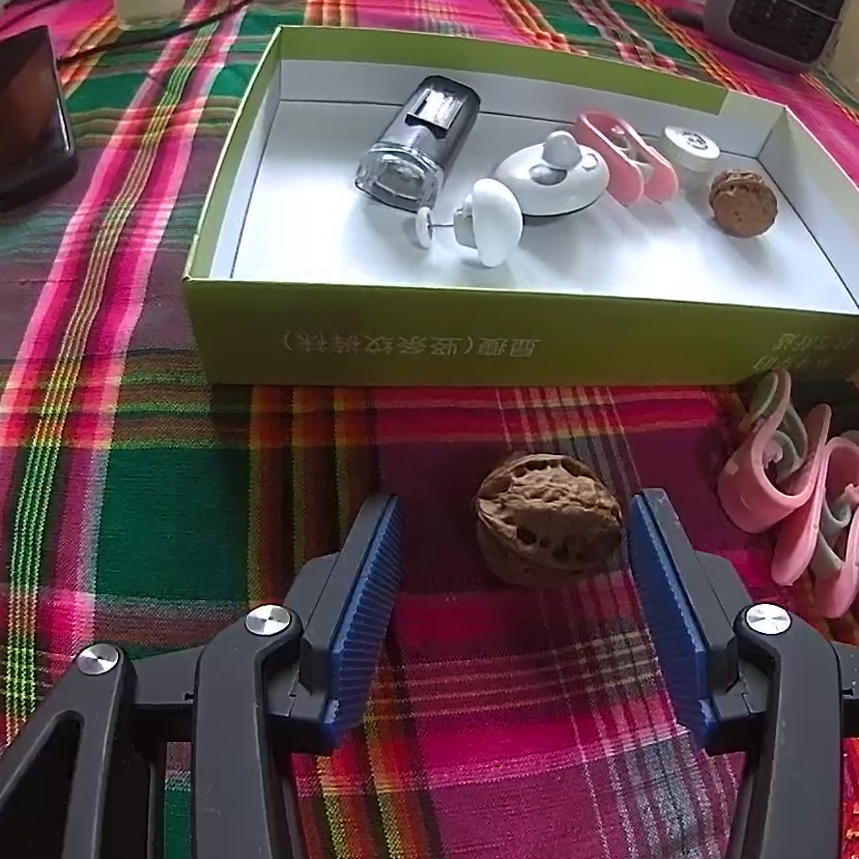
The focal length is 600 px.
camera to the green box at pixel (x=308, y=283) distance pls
11.4 centimeters
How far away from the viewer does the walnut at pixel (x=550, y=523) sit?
11.0 centimeters
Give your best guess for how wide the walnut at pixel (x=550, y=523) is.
2.9 centimeters
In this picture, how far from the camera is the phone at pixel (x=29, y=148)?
16.0 centimeters
